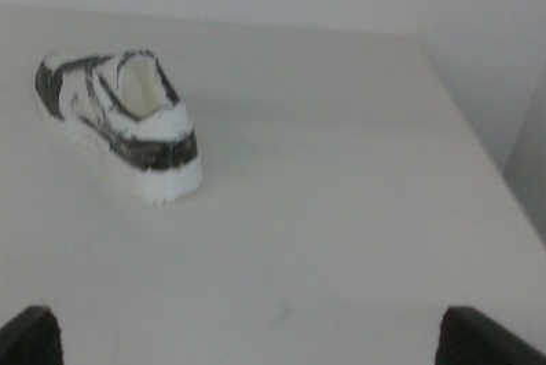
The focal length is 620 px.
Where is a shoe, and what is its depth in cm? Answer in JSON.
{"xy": [124, 120], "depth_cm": 35.7}
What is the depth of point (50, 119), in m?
0.437
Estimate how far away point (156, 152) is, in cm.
36.0
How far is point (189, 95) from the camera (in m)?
0.498
